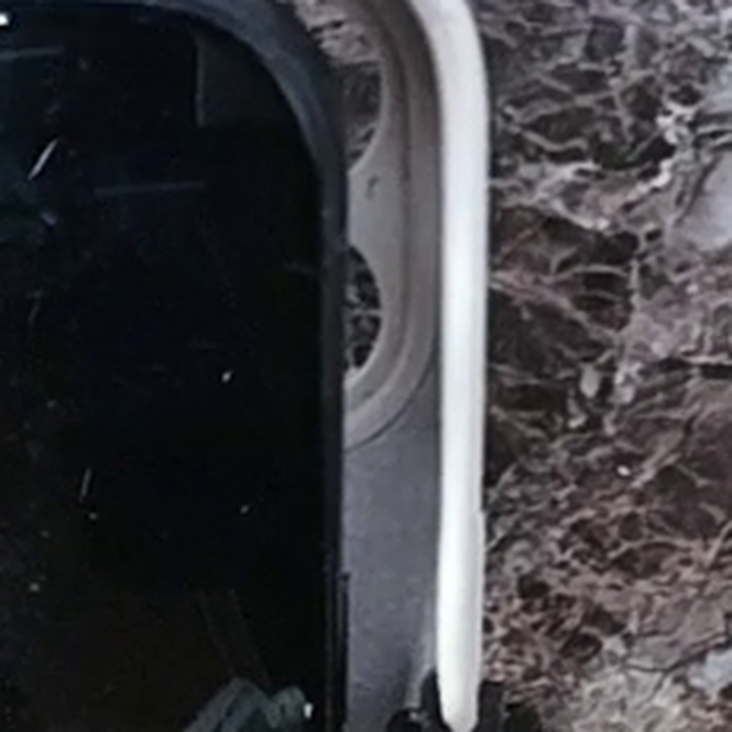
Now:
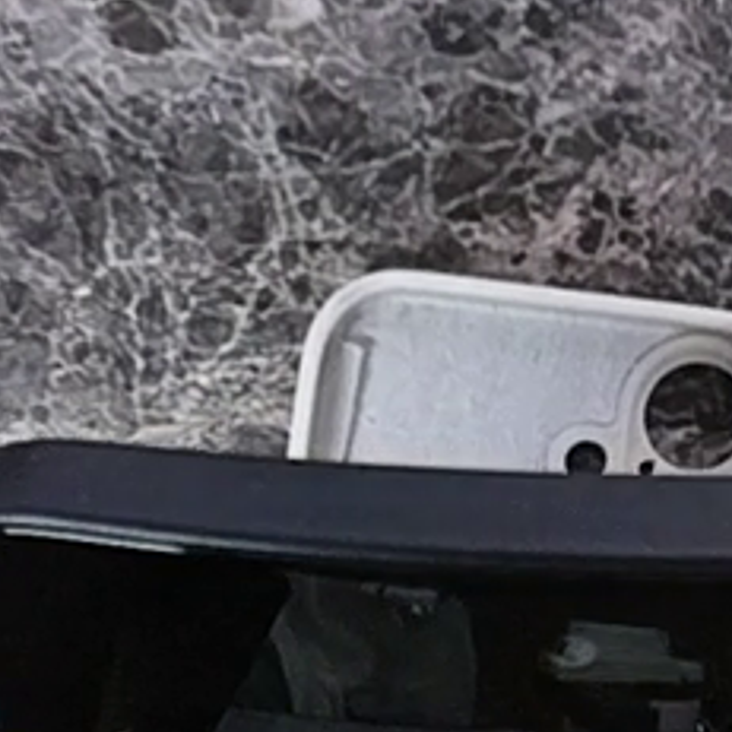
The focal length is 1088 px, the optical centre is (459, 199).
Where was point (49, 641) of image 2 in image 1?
on the gripper
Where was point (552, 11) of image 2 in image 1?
out of view
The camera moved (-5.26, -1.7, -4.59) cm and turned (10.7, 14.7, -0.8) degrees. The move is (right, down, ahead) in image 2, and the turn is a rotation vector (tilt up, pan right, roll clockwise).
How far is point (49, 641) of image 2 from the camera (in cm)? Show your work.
In image 1: it moves with the camera, so can't triangulate
Estimated depth ~ 6.5 cm
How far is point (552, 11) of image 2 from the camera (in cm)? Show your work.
In image 1: out of view, so can't triangulate
Estimated depth ~ 17.7 cm
